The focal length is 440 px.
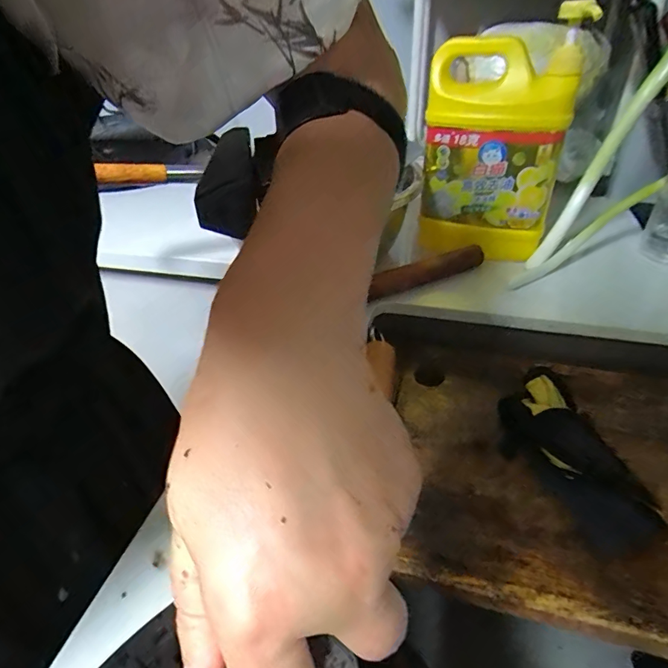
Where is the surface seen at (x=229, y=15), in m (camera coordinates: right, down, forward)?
(-0.042, -0.127, 0.174)

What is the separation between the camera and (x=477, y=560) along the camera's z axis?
307 millimetres

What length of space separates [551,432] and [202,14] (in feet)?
1.143

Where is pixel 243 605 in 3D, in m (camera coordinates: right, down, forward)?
(-0.023, 0.068, 0.111)

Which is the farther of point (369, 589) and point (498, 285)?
point (498, 285)

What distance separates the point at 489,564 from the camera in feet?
0.996

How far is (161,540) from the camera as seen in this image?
26.5 cm

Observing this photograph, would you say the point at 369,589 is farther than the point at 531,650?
No

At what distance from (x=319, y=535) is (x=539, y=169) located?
45.5 centimetres

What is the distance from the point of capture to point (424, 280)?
0.502m

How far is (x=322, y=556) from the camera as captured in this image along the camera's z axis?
0.116 metres

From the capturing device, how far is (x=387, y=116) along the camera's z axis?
0.667 ft

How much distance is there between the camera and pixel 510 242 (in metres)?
0.514

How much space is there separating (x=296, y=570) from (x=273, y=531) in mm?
11

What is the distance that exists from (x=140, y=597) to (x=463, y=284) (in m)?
0.425

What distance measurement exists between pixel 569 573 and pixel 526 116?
0.408 meters

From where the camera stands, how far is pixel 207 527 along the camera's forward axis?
0.120 metres

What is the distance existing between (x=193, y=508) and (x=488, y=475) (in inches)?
11.42

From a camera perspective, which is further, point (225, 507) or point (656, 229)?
point (656, 229)

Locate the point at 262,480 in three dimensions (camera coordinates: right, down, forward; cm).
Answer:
(-1.9, 4.0, 12.0)

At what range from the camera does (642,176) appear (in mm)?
666

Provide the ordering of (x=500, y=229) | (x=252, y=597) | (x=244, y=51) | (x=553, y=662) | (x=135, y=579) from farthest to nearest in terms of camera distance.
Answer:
(x=500, y=229) → (x=553, y=662) → (x=135, y=579) → (x=244, y=51) → (x=252, y=597)

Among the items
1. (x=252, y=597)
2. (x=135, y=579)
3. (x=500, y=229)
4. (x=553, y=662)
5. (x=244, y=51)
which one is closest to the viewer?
(x=252, y=597)
